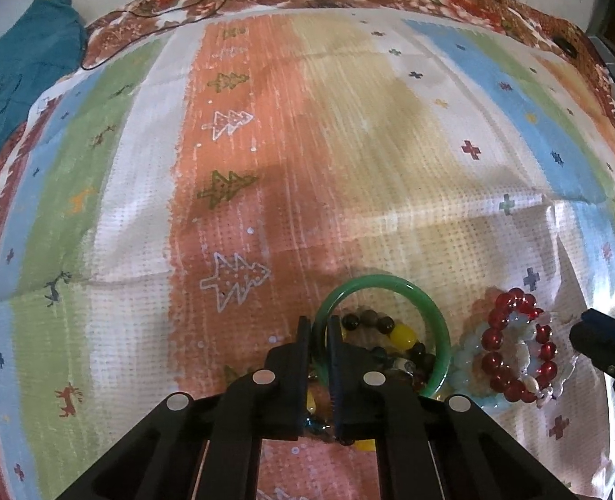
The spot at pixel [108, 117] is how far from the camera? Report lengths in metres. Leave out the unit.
0.219

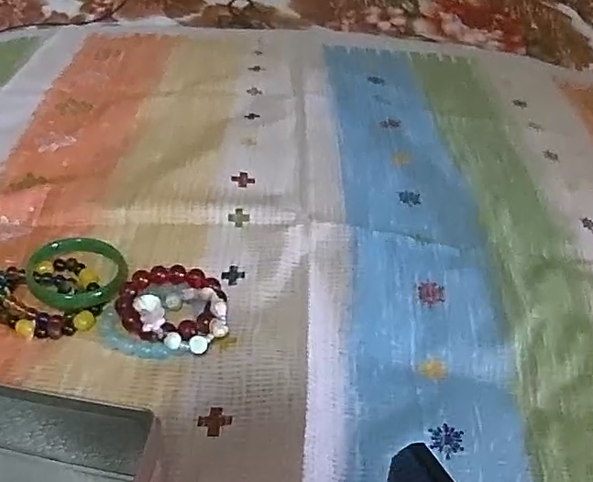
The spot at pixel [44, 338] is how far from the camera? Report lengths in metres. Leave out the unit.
0.338

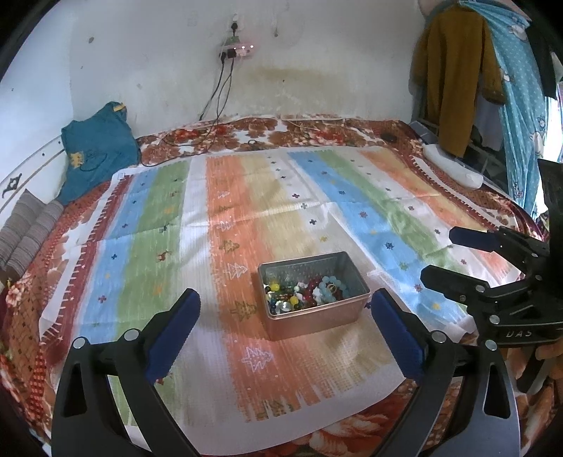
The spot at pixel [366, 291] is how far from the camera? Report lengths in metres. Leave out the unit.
0.272

